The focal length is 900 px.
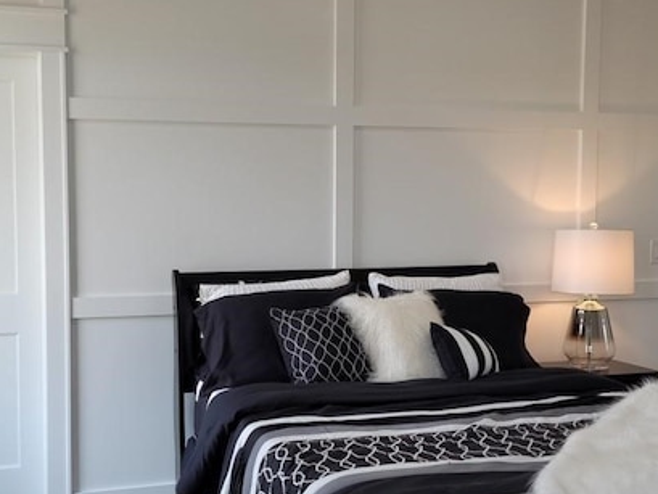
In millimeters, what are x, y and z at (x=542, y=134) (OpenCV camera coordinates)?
(1000, -526, 4266)

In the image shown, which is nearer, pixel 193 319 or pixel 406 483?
pixel 406 483

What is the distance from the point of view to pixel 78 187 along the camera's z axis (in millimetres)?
3611

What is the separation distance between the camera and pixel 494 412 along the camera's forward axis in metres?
2.77

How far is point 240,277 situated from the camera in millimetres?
3742

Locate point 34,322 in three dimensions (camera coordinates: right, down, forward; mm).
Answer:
(-1218, 313, 3676)

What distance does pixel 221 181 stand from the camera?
3798 millimetres

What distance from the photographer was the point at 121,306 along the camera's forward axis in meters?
3.68

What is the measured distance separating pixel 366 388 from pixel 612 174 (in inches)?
81.8

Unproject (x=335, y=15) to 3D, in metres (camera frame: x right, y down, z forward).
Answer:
(0.03, -1.00, 3.92)

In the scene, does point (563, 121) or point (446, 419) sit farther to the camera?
point (563, 121)

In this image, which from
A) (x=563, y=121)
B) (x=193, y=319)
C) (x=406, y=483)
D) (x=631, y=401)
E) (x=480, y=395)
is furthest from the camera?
(x=563, y=121)

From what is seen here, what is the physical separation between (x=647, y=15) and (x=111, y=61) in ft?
8.38

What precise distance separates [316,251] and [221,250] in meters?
0.42

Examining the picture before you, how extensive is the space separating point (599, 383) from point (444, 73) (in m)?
1.64

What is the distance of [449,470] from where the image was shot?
7.04 ft

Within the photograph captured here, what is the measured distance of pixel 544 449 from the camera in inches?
92.6

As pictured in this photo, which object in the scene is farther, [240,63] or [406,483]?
[240,63]

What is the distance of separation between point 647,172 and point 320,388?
234 cm

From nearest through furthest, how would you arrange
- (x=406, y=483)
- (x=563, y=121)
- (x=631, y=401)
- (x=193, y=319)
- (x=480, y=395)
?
(x=406, y=483), (x=631, y=401), (x=480, y=395), (x=193, y=319), (x=563, y=121)

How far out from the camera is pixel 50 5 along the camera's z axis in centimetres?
353

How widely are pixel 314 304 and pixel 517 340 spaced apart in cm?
83

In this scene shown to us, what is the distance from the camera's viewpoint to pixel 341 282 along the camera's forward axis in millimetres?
3811
